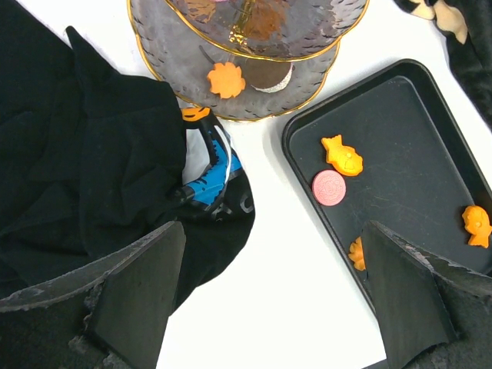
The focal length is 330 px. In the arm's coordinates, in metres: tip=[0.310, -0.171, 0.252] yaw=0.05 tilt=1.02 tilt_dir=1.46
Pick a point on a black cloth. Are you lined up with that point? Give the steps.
Black cloth: pixel (66, 131)
Going straight down, the gripper lands at: (225, 226)
Gap right in the picture ≈ -0.152 m
Gap up in the picture ≈ 0.091 m
Picture right, in the arm's axes = (cos(yaw), sin(yaw)) = (cos(0.05), sin(0.05)) = (0.999, 0.050)
Picture up, in the arm's axes = (-sin(yaw), cos(yaw)) = (-0.050, 0.999)
Move = gap right × picture right + gap up × picture up = -0.152 × (0.999, 0.050) + 0.091 × (-0.050, 0.999) = (-0.156, 0.083) m
New position = tip + move = (0.310, -0.171) + (-0.156, 0.083) = (0.154, -0.088) m
Distance to move = √((-0.156)² + 0.083²) = 0.177 m
Lined up (within 0.02 m)? 0.177 ≥ 0.02, so no
